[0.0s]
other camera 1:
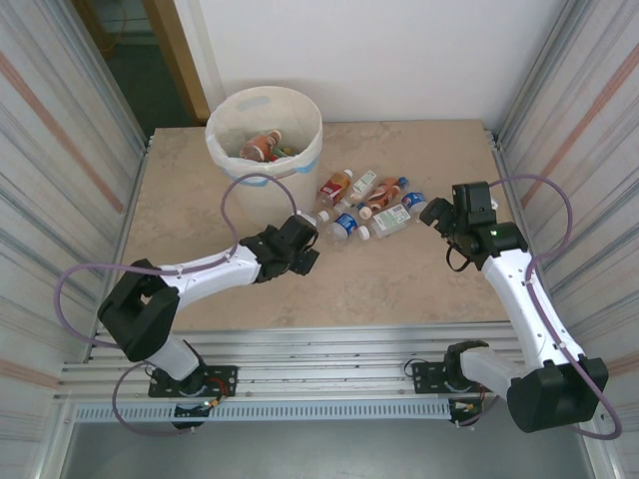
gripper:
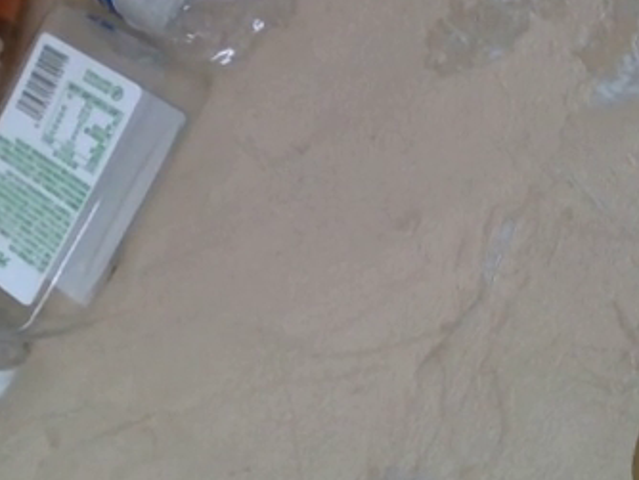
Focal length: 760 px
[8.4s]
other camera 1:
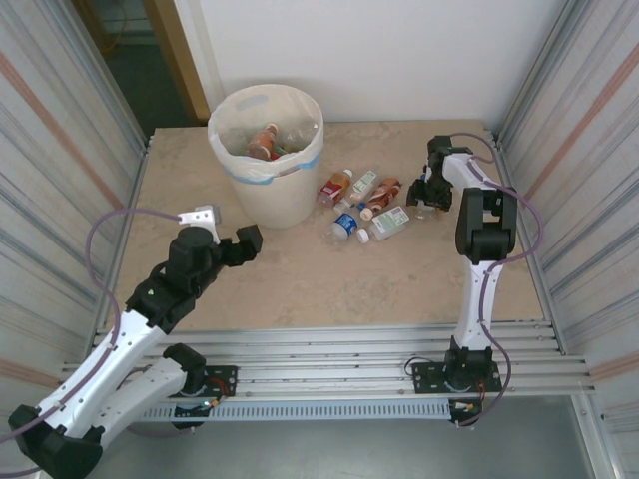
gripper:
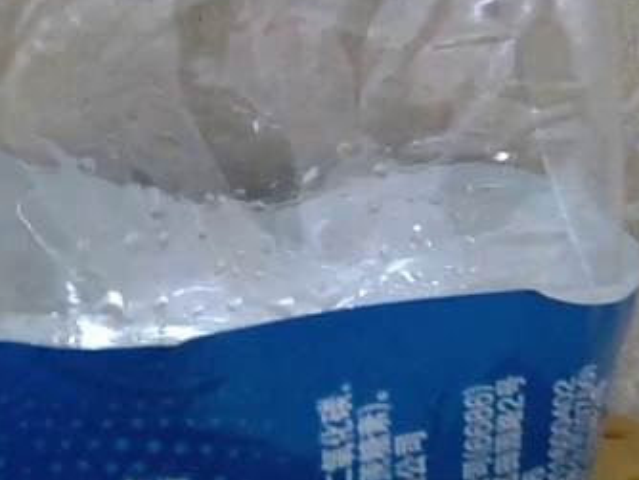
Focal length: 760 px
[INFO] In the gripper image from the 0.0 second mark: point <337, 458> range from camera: 29 cm
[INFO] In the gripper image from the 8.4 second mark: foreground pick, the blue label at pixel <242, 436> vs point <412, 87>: the blue label at pixel <242, 436>
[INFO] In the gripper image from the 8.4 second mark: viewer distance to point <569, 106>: 8 cm
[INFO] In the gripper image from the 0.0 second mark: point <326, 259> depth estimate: 29 cm
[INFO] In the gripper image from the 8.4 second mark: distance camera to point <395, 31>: 7 cm
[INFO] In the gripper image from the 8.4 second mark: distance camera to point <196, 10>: 7 cm
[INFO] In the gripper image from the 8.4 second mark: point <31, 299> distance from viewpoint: 5 cm
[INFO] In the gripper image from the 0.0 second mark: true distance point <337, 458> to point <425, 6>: 17 cm
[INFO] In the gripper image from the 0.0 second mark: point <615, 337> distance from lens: 26 cm
